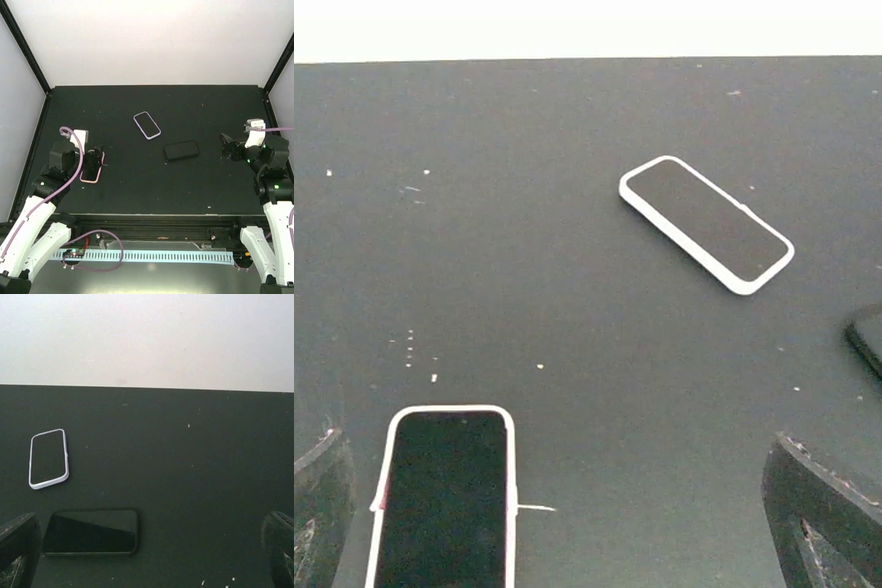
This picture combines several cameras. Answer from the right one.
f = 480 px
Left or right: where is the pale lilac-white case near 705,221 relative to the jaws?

Right, as far as I can tell.

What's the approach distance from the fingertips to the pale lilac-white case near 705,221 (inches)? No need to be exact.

13 in ahead.

